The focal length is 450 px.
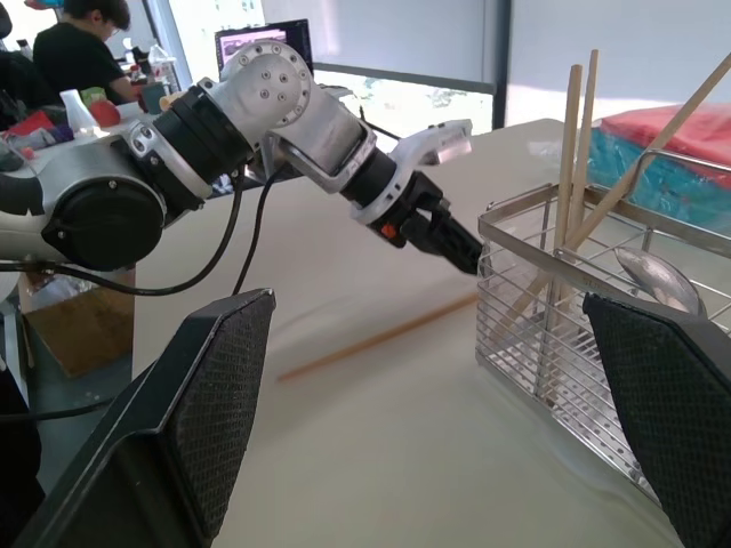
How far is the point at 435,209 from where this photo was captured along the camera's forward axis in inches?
14.80

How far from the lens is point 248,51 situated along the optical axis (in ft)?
0.997

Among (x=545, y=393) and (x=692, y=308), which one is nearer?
(x=692, y=308)

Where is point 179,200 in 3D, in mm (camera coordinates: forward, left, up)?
(312, 126, 52)

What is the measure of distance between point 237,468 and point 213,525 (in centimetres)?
1.0

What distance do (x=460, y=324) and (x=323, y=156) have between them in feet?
0.639

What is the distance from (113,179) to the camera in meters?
0.274

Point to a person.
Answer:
(72,46)

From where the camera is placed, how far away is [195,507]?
6.3 cm

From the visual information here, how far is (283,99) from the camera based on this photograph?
31.5 centimetres

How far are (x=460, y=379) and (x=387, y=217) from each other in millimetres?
146

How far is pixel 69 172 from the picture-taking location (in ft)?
0.891

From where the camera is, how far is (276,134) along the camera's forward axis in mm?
331

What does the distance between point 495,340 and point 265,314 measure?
30.6cm

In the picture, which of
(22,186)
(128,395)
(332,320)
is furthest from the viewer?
(332,320)

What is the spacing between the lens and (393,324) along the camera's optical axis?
1.394 feet

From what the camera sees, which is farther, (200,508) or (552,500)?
(552,500)

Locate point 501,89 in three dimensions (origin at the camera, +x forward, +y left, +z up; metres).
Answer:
(1.123, -0.355, 0.465)
